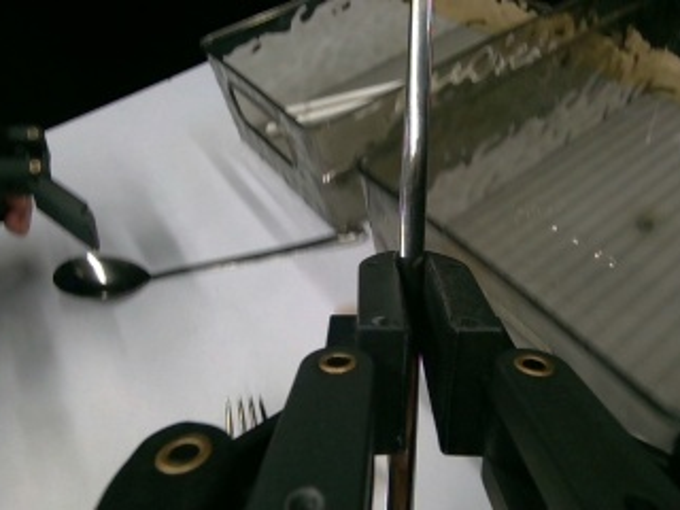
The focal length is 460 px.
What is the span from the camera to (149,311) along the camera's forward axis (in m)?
0.269

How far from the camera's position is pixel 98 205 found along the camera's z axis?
1.137ft

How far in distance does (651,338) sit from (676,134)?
0.158m

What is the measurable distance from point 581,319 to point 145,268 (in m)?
0.249

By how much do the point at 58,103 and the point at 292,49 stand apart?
29.3cm

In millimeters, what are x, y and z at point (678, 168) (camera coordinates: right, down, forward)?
(200, -51, 261)

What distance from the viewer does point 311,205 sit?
0.969ft

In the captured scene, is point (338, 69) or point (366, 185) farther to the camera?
point (338, 69)

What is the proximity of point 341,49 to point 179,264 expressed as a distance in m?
0.219

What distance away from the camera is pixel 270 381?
22.4 centimetres

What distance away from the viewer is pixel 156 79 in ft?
1.720

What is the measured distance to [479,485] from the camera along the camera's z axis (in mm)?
176

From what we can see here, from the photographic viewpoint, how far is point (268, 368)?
22.9 cm

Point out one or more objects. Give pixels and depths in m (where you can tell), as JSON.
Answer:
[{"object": "thin metal chopstick", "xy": [415, 117]}, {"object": "steel spoon", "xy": [105, 277], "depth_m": 0.278}]

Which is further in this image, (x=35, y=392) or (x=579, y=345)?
(x=35, y=392)

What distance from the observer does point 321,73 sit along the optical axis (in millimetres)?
380

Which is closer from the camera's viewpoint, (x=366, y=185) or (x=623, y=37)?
(x=366, y=185)

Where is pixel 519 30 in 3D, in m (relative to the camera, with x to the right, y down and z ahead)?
(0.103, -0.128, 0.258)
